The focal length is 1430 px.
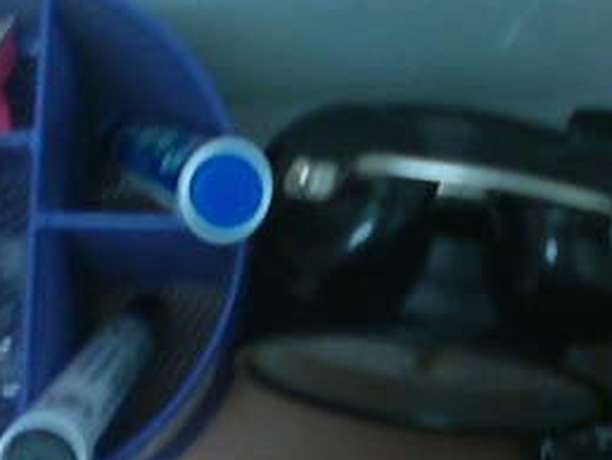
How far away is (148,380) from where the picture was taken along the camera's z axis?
1.385 feet

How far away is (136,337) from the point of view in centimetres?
40.8

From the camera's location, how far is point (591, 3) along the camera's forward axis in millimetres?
405

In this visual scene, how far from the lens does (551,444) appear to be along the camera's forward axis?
42.4 cm

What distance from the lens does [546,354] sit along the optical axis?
1.104 ft
